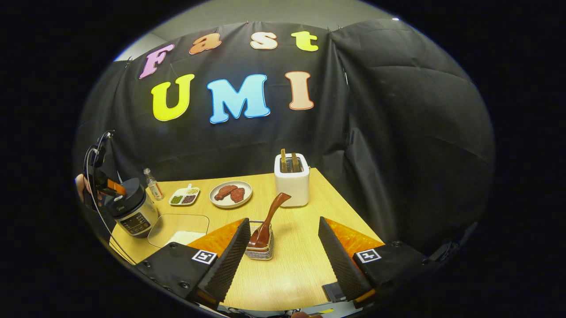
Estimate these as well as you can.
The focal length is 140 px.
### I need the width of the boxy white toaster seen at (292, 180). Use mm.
Approx. 114 millimetres.

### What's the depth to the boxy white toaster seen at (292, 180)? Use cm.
Approx. 46.5 centimetres.

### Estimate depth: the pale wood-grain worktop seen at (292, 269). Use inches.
Approx. 10.1 inches.

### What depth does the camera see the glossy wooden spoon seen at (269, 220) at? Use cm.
Approx. 31.6 centimetres.

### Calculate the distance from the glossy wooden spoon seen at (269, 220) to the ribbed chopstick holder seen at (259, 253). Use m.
Approx. 0.101 metres.

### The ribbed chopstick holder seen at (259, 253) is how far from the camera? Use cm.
Approx. 26.9 centimetres.

